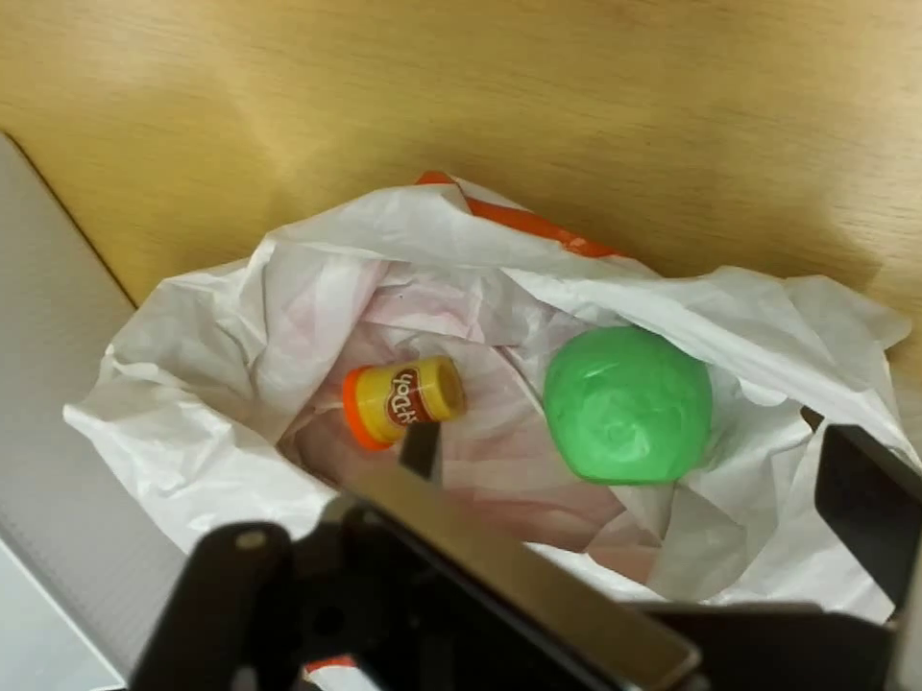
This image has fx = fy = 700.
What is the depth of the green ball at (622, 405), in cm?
31.2
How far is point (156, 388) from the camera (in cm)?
34.2
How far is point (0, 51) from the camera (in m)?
0.41
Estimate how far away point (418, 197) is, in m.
0.32
